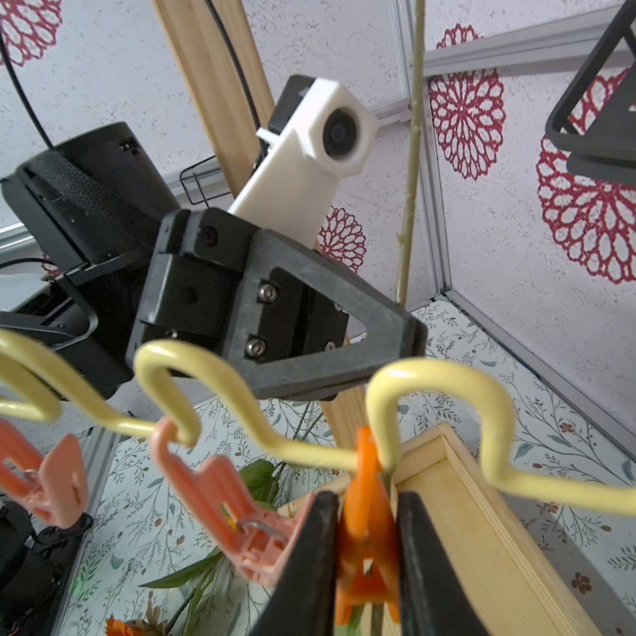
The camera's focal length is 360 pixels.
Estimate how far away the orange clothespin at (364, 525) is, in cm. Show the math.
Actual size ≈ 1.3 cm
Edges: (338, 525), (395, 525)
Apparent size = 395 - 338 = 57 px
Distance = focal length × actual size / apparent size = 360 × 1.3 / 57 = 8.2 cm
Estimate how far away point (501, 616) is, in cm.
34.0
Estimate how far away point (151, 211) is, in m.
0.183
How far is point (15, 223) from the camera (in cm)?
55.0
